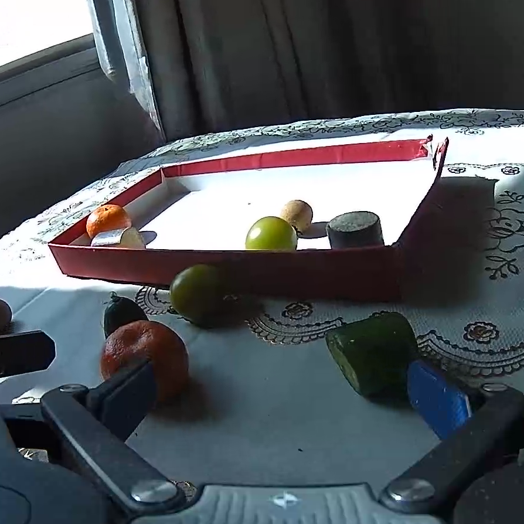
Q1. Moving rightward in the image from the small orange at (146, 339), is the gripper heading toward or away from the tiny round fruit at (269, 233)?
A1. Toward

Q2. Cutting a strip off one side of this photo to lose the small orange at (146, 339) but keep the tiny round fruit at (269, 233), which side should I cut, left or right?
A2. Left

